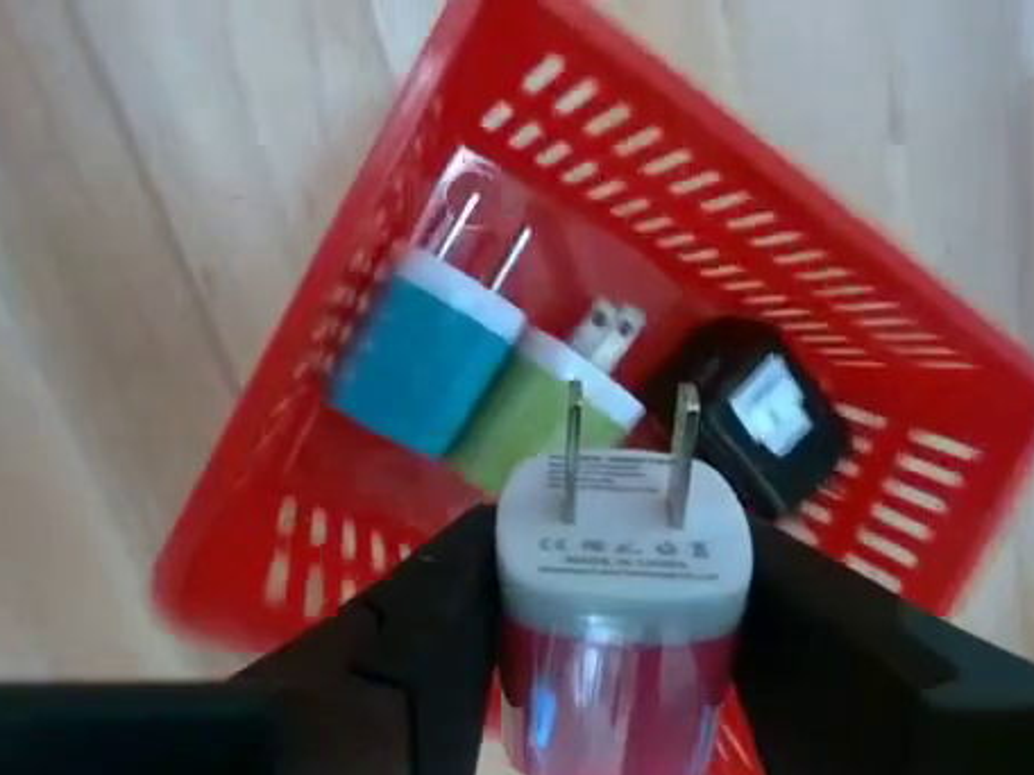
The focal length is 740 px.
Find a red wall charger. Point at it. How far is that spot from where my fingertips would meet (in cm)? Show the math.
Where the fingertips would meet: pixel (607, 535), depth ≈ 10.9 cm
Red wall charger: pixel (622, 576), depth ≈ 7.9 cm
Forward = object depth - fingertip depth = 7.9 - 10.9 = -3.0 cm
Right of the fingertips ≈ -0.1 cm
Down from the fingertips ≈ -0.1 cm
Total distance = √(forward² + right² + down²) = √((-3.0)² + (-0.1)² + (-0.1)²) = 3.0 cm
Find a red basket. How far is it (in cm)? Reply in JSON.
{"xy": [323, 463], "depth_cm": 16.5}
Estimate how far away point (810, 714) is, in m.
0.07
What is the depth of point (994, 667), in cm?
6.1
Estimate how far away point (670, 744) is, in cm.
8.3
